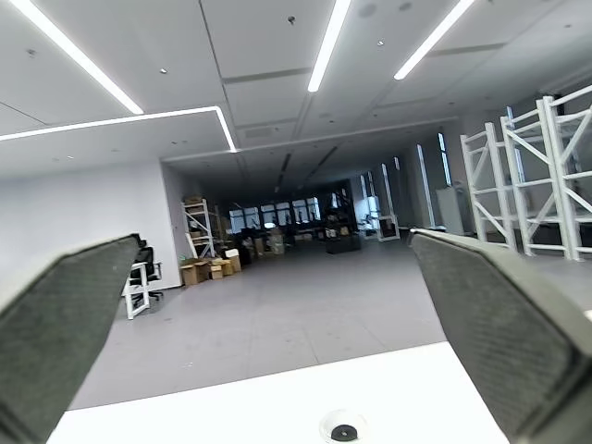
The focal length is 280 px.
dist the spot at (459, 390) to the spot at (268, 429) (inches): 9.9
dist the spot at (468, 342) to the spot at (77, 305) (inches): 3.6
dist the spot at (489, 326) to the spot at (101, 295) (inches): 3.6
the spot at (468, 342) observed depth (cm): 6.8
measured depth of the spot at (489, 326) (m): 0.061
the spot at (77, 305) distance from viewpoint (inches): 2.5
